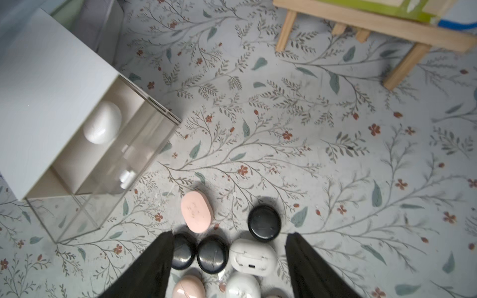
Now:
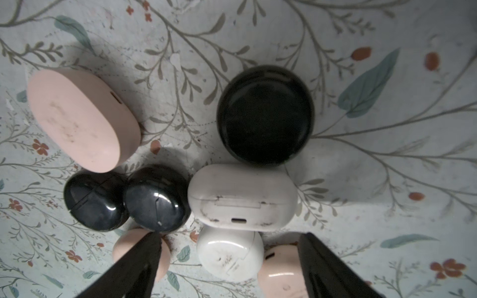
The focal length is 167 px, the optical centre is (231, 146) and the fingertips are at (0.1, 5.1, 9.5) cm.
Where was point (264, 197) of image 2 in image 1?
[263, 254]
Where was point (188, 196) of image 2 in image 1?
[229, 252]
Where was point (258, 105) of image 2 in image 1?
[263, 216]
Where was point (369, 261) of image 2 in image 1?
out of view
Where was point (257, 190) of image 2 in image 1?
[260, 251]
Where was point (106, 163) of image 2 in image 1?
[201, 228]
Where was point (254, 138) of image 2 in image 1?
[261, 228]
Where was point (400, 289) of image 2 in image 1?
out of view
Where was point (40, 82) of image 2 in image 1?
[192, 194]
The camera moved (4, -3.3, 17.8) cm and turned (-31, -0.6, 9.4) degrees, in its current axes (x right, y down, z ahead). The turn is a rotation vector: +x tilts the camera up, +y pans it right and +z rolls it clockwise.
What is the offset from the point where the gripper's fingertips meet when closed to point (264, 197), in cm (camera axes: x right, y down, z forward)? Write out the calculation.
In image 1: (263, 254)
Lens distortion: small, but non-square pixels can throw off triangulation
Estimated depth ≈ 9.3 cm
Right of the camera ≈ 1.9 cm
Down from the camera ≈ 2.7 cm
From the fingertips = (right, down, depth) − fingertips = (1.9, 2.7, 9.3) − (0.1, 5.1, 9.5) = (1.8, -2.4, -0.2) cm
Between the fingers? no
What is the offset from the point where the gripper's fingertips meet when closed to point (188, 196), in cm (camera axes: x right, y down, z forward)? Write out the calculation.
In image 1: (229, 252)
Lens distortion: small, but non-square pixels can throw off triangulation
Estimated depth ≈ 10.6 cm
Right of the camera ≈ -2.7 cm
Down from the camera ≈ 3.0 cm
From the fingertips = (right, down, depth) − fingertips = (-2.7, 3.0, 10.6) − (0.1, 5.1, 9.5) = (-2.8, -2.1, 1.1) cm
Between the fingers? no
